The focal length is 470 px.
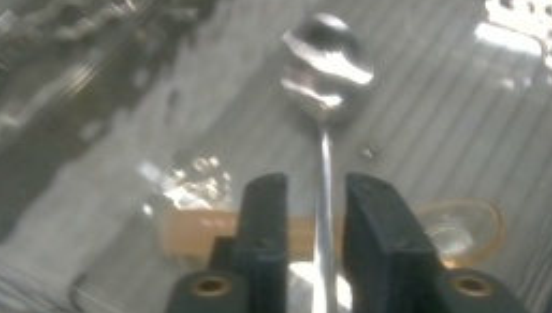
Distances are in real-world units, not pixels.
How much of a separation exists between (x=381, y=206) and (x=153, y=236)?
0.139 metres

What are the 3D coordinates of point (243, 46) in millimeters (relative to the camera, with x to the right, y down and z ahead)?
(-18, -60, 257)

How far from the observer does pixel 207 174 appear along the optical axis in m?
0.218

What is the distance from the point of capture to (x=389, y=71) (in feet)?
0.774

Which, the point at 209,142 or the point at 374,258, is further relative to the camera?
the point at 209,142

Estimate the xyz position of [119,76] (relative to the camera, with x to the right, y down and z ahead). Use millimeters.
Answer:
(-86, -44, 259)

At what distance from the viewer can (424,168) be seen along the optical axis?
8.03 inches

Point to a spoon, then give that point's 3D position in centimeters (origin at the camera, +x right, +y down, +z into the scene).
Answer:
(325, 95), at (2.4, -3.0, 23.1)

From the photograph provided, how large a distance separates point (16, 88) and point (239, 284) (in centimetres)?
24.8

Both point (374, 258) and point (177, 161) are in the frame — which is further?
point (177, 161)

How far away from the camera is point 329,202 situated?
0.646 feet

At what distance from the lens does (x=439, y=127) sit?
0.703 feet

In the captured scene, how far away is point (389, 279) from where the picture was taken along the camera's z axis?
7.5cm

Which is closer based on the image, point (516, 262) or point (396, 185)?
point (516, 262)

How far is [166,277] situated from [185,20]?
154 millimetres

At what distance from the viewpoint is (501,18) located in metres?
0.244

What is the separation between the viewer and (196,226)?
18.6 cm

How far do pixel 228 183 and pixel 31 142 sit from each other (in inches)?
4.37
